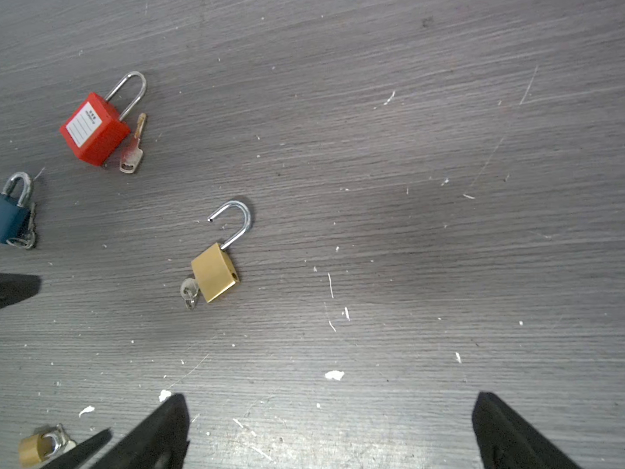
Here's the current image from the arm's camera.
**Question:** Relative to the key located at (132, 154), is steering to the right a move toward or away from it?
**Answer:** away from

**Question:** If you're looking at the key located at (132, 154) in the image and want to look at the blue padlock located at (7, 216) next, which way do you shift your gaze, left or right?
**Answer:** left

